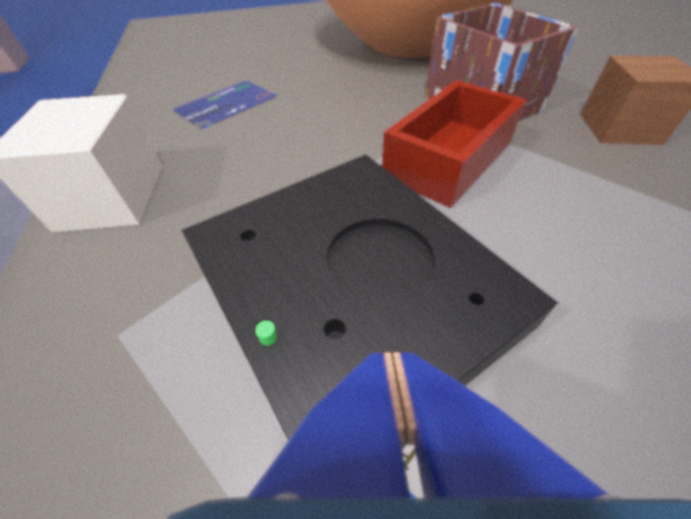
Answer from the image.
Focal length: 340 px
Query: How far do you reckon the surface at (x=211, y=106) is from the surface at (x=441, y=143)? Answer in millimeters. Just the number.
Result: 221
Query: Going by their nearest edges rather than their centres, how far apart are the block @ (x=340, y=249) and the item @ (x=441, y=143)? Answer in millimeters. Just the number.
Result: 12
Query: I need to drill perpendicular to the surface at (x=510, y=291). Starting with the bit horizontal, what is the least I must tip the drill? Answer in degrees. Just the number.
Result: 90
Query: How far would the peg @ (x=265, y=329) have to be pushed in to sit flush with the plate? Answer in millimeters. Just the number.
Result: 7
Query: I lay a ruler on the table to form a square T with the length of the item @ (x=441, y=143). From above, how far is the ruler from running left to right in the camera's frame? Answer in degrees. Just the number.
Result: 41
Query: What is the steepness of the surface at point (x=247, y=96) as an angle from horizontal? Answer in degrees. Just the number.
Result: 0
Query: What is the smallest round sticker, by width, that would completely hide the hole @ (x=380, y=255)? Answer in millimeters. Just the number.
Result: 54
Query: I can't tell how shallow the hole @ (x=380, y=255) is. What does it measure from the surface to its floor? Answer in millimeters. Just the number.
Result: 5
